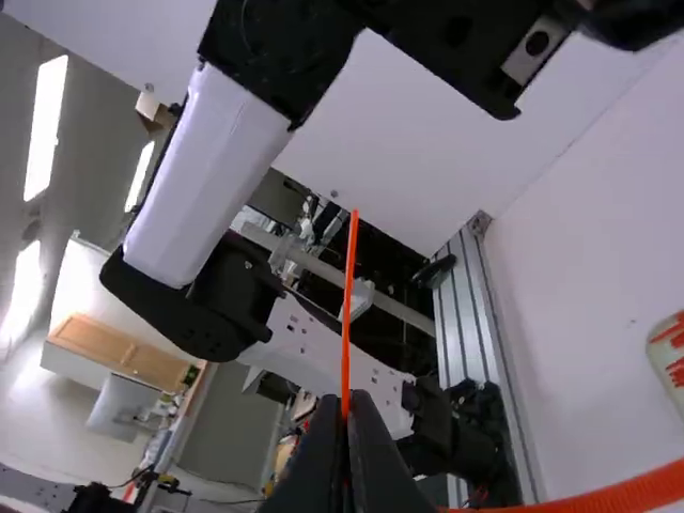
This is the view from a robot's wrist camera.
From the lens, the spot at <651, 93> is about 617 millimeters away.
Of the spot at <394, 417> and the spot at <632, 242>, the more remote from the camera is the spot at <632, 242>.
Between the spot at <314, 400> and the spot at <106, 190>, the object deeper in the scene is the spot at <106, 190>.
